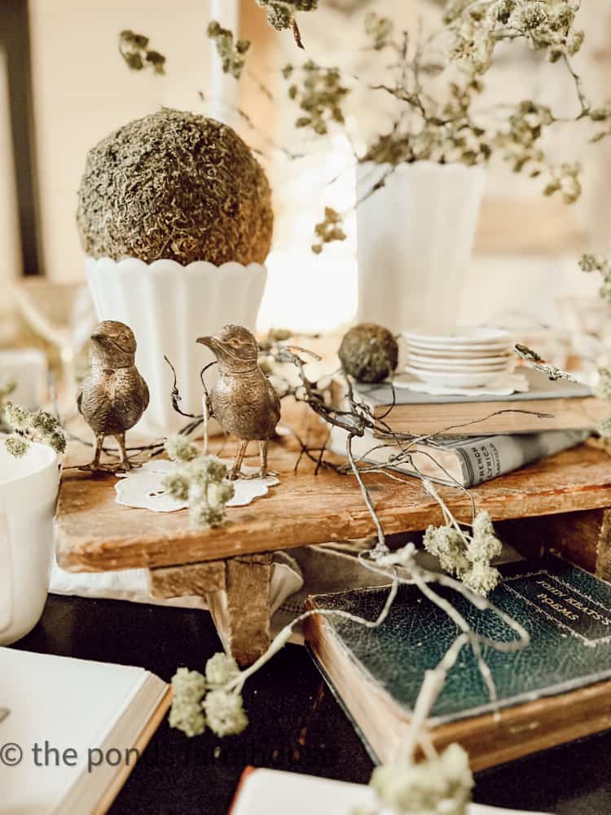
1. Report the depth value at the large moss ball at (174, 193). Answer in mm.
About 565 mm
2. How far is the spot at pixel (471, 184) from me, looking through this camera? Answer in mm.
About 698 mm
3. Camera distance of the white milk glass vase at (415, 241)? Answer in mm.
About 703 mm
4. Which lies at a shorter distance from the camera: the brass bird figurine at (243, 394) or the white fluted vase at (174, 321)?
The brass bird figurine
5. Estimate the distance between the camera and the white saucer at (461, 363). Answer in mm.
About 602 mm
